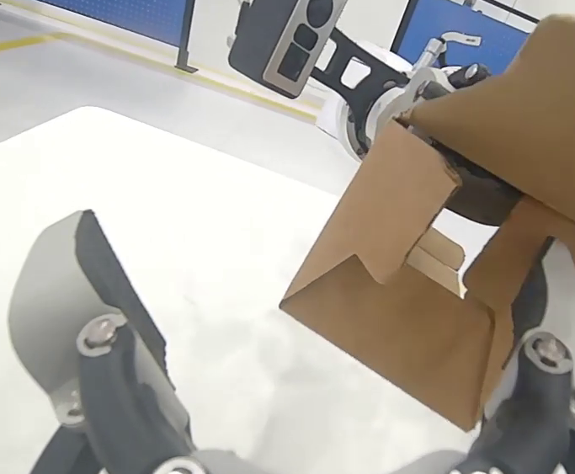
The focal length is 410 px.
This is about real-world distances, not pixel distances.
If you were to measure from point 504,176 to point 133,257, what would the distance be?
392 mm

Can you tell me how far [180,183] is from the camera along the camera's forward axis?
1.874ft

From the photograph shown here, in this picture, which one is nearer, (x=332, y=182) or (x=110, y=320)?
(x=110, y=320)

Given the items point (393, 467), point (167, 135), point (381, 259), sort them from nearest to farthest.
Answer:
1. point (381, 259)
2. point (393, 467)
3. point (167, 135)

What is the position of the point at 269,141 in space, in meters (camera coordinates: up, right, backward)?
(0.574, -0.106, -2.444)

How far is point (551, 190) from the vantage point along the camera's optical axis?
10.4 cm

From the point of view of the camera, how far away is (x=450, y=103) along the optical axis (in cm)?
10.8

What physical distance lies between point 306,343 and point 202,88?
109.64 inches

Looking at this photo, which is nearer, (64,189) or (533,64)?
(533,64)

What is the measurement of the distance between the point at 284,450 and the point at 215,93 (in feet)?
9.379

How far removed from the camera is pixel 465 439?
1.210 ft

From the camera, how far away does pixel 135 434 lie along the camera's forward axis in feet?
0.226

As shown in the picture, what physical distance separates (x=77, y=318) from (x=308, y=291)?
0.082 metres

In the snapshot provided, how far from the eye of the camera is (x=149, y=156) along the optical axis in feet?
1.992

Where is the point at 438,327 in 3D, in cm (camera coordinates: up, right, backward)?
(-3.1, 5.2, -13.6)

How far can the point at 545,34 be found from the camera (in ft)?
0.283

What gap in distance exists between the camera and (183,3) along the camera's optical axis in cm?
277.1

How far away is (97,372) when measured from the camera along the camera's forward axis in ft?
0.255

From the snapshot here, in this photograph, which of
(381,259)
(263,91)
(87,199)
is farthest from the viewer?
(263,91)

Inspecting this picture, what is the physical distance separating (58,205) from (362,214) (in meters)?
0.428

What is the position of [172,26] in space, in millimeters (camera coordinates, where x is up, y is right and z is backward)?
(1495, -821, -2879)

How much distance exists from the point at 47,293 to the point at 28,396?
0.261 metres
